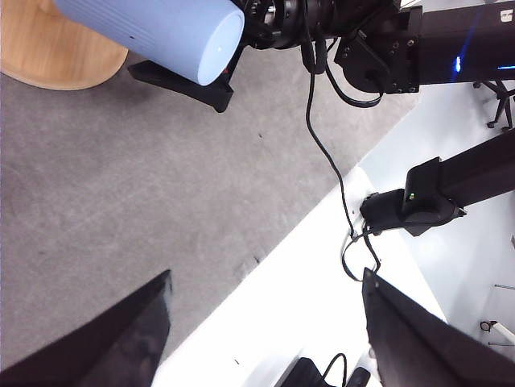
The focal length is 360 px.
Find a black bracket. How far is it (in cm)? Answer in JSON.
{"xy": [418, 202], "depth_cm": 49.8}
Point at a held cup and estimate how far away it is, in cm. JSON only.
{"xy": [154, 33], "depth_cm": 23.8}
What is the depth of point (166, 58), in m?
0.248
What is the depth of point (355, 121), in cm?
63.3
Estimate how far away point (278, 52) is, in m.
0.544
